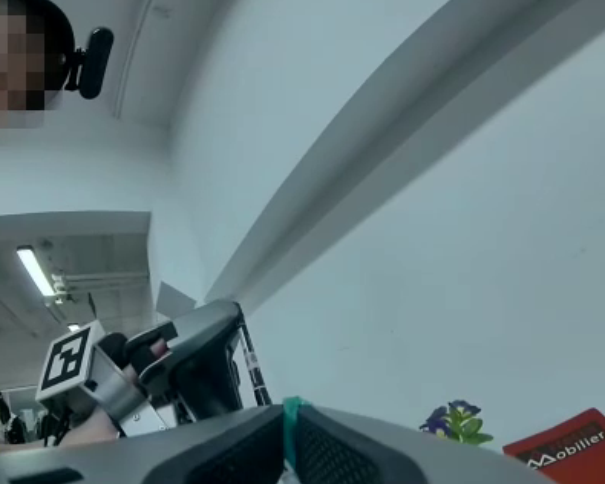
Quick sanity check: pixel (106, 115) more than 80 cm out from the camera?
yes
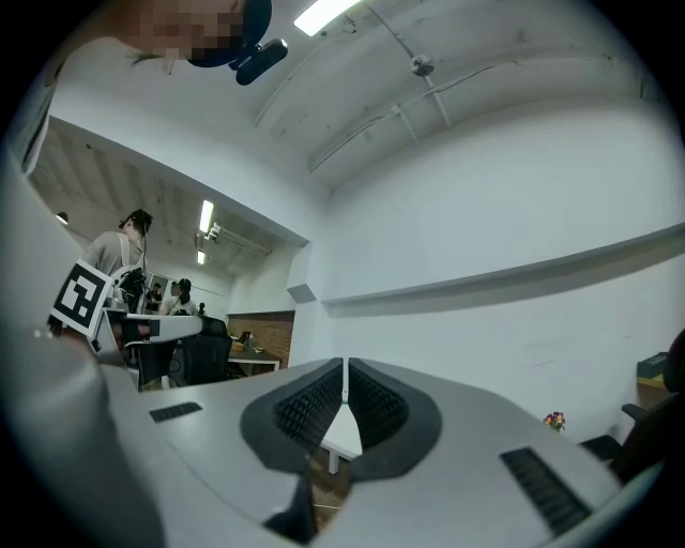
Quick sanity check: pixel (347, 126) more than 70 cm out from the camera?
yes
